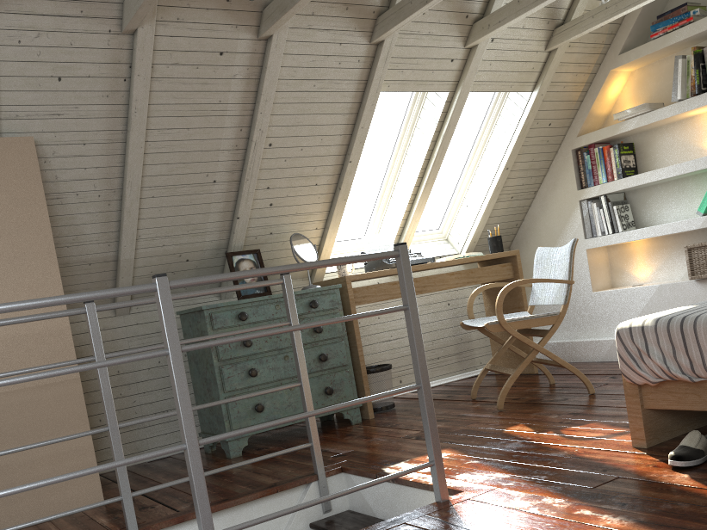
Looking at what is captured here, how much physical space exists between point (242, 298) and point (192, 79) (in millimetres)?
1119

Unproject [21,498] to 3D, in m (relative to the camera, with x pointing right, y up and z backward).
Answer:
(-1.31, -0.92, -2.93)

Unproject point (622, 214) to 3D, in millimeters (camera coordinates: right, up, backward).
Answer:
(1689, 313, -4804)

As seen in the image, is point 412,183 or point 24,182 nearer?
point 24,182

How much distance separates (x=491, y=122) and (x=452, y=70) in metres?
0.79

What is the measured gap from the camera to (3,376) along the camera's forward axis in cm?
246

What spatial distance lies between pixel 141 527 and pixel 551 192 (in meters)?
3.61

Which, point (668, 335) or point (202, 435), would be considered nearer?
point (668, 335)

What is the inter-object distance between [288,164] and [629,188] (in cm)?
216

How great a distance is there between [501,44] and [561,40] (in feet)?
1.19

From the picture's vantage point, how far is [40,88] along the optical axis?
3114 millimetres

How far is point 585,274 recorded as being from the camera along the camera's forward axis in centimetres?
501

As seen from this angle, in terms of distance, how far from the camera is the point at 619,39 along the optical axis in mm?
4633

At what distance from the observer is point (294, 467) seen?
10.5 feet

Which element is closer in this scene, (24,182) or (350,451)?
(24,182)

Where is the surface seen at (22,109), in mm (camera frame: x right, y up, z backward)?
(-1326, 618, -3132)

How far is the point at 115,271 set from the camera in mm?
3886

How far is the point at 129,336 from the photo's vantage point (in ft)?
13.3

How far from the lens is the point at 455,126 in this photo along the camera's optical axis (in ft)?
14.5

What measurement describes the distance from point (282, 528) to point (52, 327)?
4.06 ft

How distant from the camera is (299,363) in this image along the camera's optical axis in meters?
3.01

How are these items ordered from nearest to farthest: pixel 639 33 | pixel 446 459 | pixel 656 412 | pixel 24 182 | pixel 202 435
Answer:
pixel 656 412 < pixel 446 459 < pixel 24 182 < pixel 202 435 < pixel 639 33

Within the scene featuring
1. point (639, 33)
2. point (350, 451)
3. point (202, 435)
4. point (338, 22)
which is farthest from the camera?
point (639, 33)
